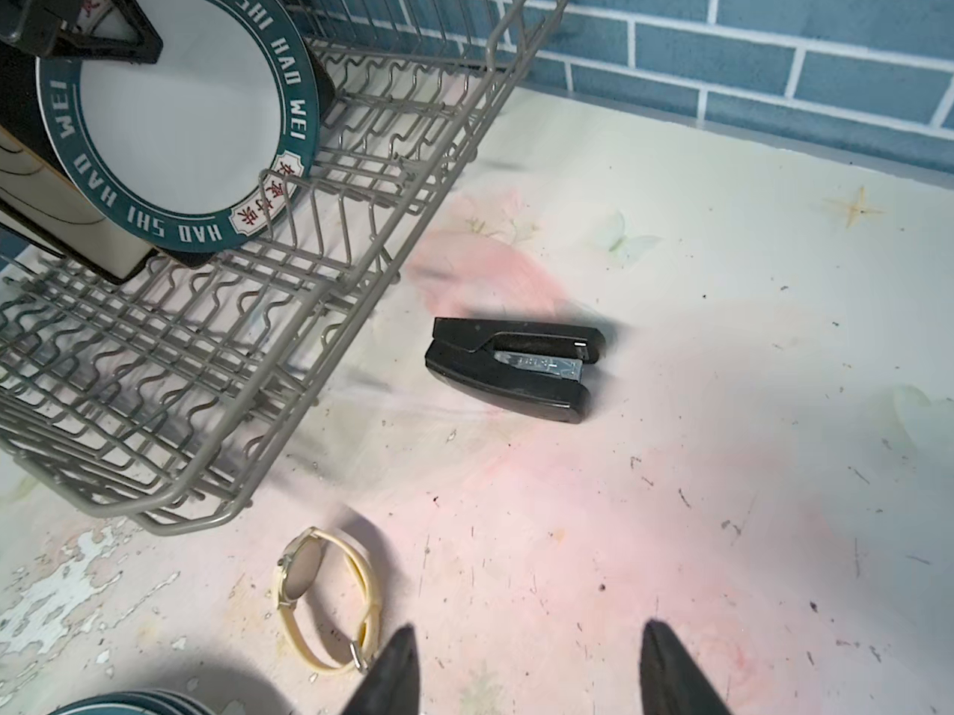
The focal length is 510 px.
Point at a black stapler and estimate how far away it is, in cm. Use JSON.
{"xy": [512, 363], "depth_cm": 29.3}
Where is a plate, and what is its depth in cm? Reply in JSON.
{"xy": [188, 132], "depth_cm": 35.5}
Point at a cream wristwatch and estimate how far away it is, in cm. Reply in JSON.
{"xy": [298, 566], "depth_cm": 26.7}
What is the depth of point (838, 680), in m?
0.22
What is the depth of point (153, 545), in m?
0.31
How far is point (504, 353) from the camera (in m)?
0.30
